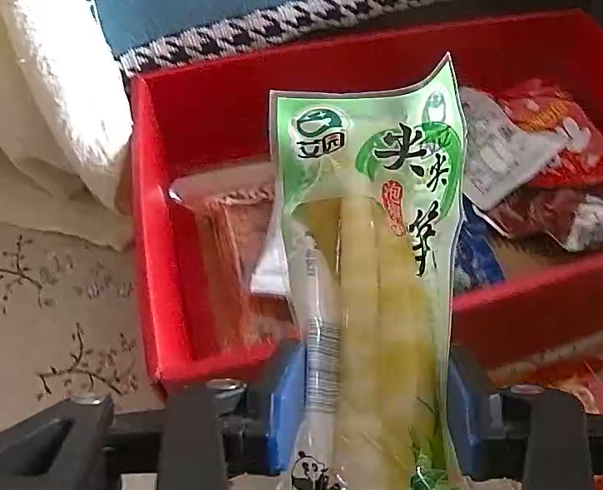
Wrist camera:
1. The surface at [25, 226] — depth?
I'd estimate 34.7 cm.
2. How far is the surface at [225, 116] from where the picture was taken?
Depth: 34.7 cm.
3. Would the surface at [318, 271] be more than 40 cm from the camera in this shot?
No
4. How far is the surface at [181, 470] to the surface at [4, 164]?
My estimate is 33.1 cm.
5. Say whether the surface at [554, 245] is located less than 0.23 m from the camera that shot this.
No
